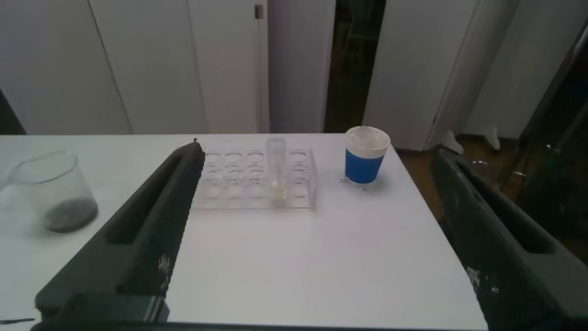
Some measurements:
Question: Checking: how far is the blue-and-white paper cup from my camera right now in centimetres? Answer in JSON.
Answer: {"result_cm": 51.5}

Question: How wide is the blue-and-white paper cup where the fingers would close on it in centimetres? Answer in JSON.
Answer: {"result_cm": 6.5}

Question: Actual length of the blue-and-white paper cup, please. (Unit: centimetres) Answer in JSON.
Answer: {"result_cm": 10.2}

